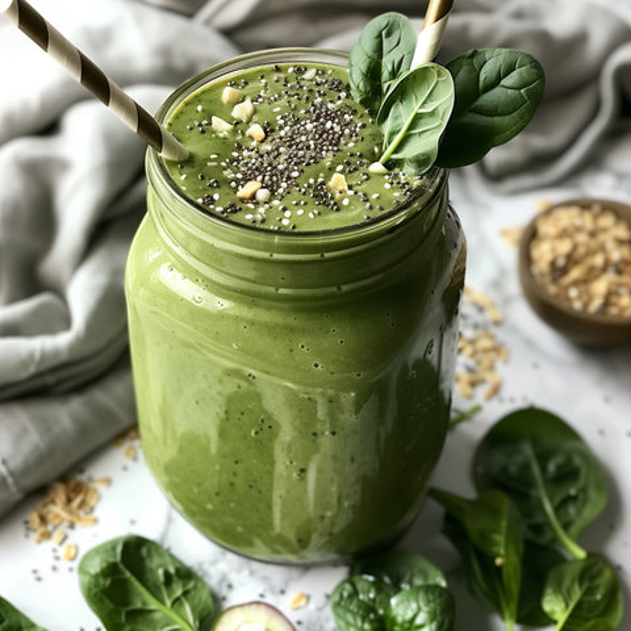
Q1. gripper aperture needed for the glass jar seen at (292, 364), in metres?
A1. 0.078 metres.

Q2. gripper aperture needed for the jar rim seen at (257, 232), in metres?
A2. 0.064 metres.

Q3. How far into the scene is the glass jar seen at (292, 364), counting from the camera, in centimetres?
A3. 37.5 centimetres.

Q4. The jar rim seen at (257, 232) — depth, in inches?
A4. 14.0 inches.

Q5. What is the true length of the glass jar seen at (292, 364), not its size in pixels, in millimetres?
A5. 123 millimetres.

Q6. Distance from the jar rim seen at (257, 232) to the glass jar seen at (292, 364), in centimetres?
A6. 3.6 centimetres.

